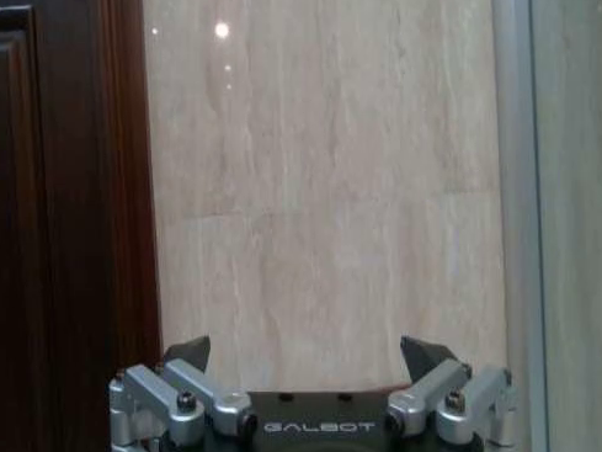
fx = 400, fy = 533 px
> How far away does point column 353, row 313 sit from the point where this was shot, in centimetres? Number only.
57.8
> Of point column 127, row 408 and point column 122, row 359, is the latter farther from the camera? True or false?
True.
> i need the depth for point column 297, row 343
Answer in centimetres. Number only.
56.7
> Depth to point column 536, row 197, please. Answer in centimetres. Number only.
58.1
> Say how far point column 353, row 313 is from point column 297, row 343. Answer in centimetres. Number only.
8.8
